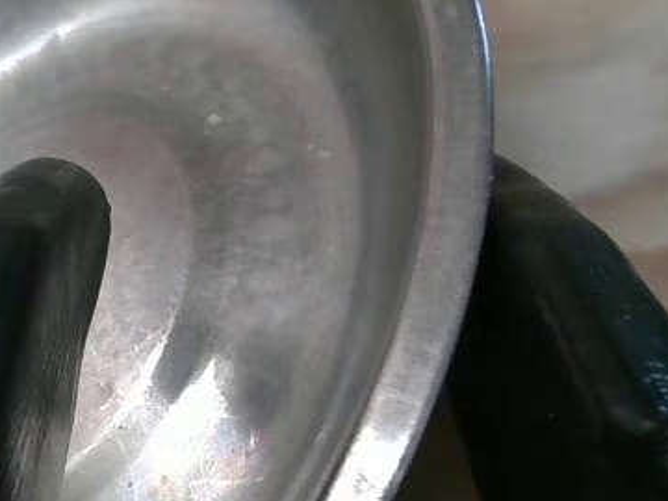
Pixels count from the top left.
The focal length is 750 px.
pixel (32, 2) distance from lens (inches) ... 7
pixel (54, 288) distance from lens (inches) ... 3
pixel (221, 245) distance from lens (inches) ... 5
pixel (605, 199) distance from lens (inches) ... 5
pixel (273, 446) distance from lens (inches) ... 4
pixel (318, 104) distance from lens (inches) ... 5
